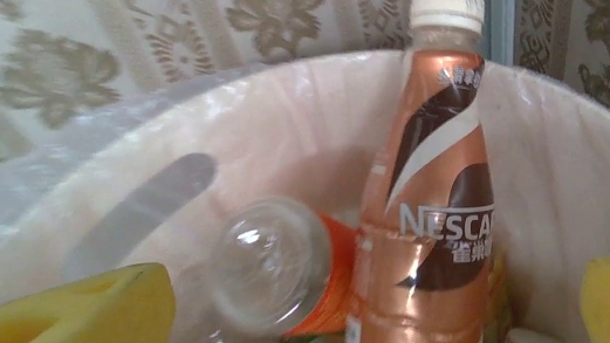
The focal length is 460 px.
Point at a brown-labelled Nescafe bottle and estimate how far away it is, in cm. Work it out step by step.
Pixel: (418, 289)
Edges: (368, 182), (492, 193)
Size in pixels = √((492 − 368)² + (193 − 182)²) = 124 px
Real size ≈ 4.8 cm
Distance = focal length × real size ÷ size in pixels = 460 × 4.8 ÷ 124 = 17.8 cm
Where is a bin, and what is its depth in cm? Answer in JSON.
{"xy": [587, 189], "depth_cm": 19.0}
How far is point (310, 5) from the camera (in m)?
0.32
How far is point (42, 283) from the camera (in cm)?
18.7
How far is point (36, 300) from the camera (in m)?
0.07
